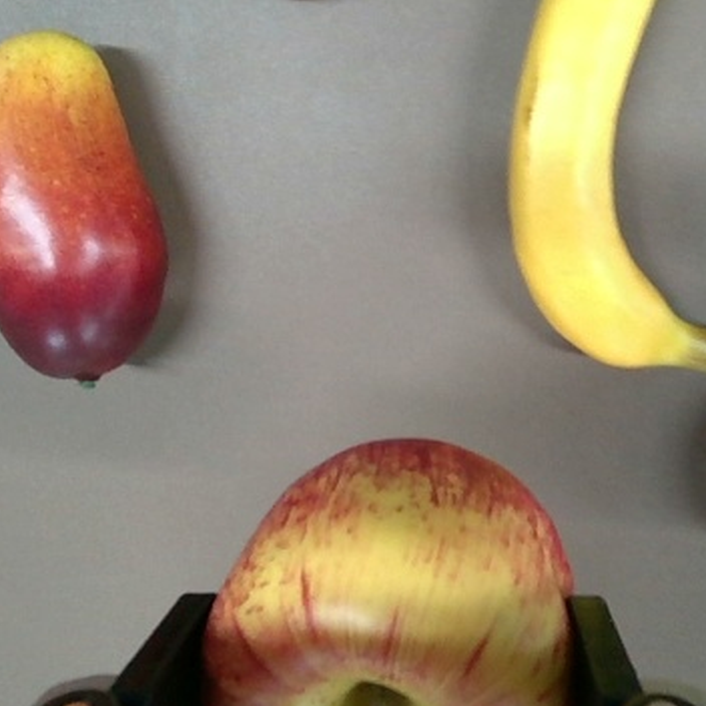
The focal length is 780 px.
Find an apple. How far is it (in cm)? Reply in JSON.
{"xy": [390, 634], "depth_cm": 12.5}
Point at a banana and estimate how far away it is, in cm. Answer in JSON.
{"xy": [590, 289], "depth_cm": 27.8}
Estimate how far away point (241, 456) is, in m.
0.34
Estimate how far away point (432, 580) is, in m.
0.13
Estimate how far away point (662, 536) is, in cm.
34.4
